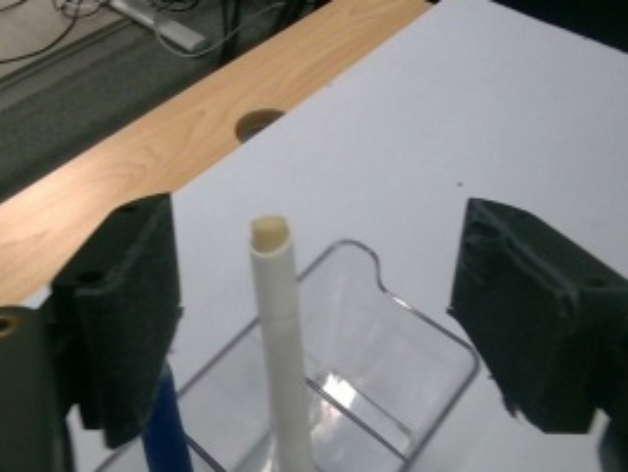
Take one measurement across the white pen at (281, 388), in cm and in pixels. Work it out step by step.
Physical size ≈ 1.2 cm
Edge pixels: (268, 390), (306, 386)
Apparent size = √((306 − 268)² + (390 − 386)²) = 38 px
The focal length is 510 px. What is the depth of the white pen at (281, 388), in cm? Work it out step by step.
Depth = focal length × physical size ÷ apparent size = 510 × 1.2 ÷ 38 = 16.1 cm
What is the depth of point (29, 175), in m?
1.251
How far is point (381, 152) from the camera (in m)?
0.354
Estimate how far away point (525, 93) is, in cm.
39.0
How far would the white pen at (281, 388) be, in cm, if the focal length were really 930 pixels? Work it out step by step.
Depth = focal length × physical size ÷ apparent size = 930 × 1.2 ÷ 38 = 29.4 cm
